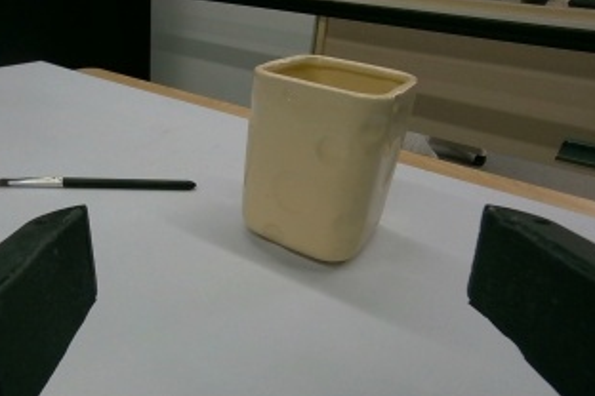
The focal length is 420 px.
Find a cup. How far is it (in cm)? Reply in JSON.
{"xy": [330, 103], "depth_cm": 20.8}
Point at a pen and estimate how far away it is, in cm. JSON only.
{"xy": [25, 181], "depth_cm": 32.0}
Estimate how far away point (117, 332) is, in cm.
20.1
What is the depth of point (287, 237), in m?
0.26
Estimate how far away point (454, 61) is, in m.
1.25
